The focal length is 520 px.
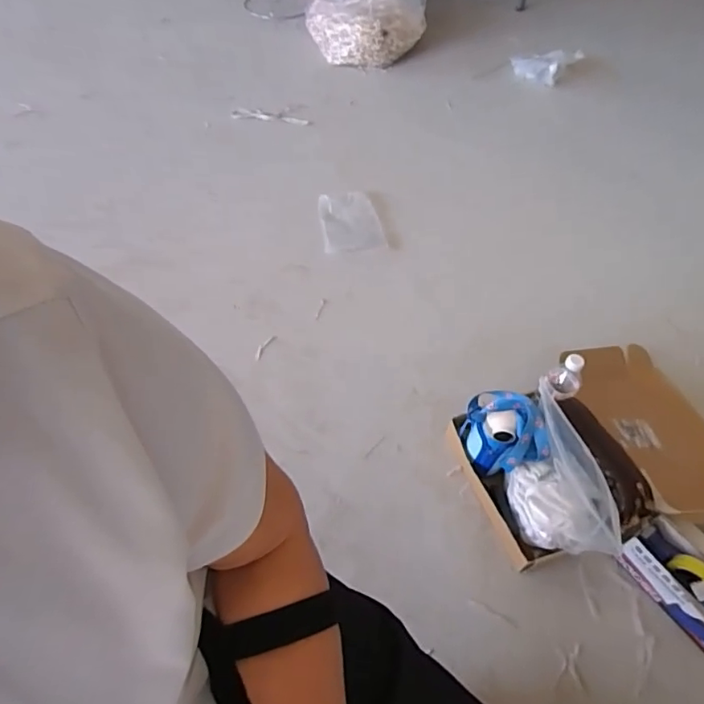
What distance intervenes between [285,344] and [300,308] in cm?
11.7

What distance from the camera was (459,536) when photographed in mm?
1003

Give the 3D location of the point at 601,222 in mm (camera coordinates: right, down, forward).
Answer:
(815, -424, 1685)

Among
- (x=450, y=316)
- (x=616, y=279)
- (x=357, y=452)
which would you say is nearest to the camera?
(x=357, y=452)

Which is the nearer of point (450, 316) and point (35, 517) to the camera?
point (35, 517)

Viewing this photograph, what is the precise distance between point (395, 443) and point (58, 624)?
0.984 meters

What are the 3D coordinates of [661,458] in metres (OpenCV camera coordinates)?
(0.658, 0.226, 1.096)

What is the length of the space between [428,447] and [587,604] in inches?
16.24

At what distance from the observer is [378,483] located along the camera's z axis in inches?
42.11

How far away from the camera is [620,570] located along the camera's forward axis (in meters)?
0.980

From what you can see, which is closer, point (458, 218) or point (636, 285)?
point (636, 285)

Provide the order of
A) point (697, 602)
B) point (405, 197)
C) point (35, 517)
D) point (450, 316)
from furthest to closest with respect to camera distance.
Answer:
point (405, 197) → point (450, 316) → point (697, 602) → point (35, 517)

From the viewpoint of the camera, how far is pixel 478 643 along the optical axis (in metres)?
0.876

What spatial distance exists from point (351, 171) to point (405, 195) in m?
0.195

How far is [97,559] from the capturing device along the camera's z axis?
0.592 ft

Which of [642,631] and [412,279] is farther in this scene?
[412,279]

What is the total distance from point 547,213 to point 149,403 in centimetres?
173.1

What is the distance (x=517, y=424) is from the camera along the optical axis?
92.7 centimetres

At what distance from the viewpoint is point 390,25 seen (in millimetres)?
2065

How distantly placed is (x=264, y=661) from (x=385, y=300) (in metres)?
1.130

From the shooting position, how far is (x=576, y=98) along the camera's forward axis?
2040 millimetres

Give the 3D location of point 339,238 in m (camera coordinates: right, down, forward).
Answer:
(-0.036, -0.333, 1.512)

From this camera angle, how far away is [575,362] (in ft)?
3.305
